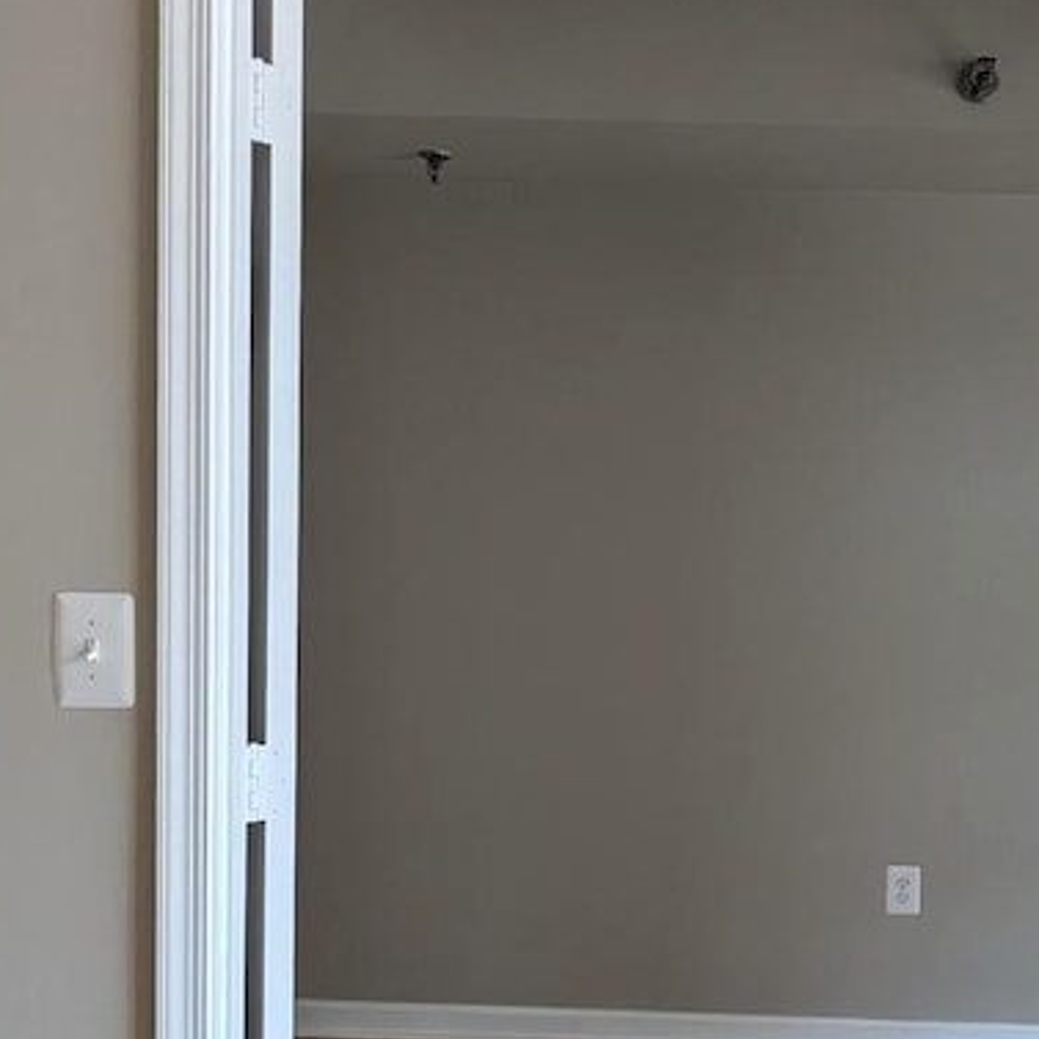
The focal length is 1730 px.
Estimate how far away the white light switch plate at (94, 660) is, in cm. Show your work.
Edge pixels: (94, 592), (94, 713)
True size ≈ 13.8 cm
Apparent size = 713 − 592 = 121 px
Distance = focal length × true size / apparent size = 1730 × 13.8 / 121 = 197.3 cm
